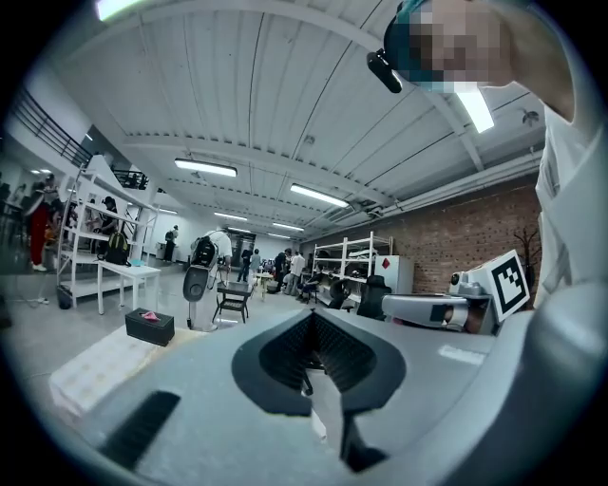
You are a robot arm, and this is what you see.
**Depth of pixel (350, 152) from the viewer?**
1.97 m

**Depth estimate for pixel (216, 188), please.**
3.60 m

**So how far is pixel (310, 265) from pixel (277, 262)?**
1.22 m

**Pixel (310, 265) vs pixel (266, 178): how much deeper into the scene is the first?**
2.14 m

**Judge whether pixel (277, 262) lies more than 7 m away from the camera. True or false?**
false

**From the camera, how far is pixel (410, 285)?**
2.27 m

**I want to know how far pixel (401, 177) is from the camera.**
2.27 m

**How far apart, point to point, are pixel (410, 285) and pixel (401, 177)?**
2.01 m

